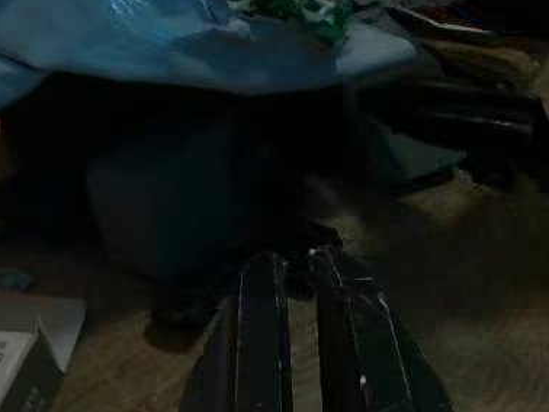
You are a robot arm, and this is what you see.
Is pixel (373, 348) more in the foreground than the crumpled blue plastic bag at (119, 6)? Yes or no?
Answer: Yes
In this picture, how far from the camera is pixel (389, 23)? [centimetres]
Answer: Approximately 23.9 centimetres.
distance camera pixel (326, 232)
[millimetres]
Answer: The camera is 247 millimetres from pixel (326, 232).
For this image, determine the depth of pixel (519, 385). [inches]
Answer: Close to 7.8 inches.
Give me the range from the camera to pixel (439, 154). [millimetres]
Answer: Roughly 274 millimetres.
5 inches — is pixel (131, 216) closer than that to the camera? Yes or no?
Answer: No
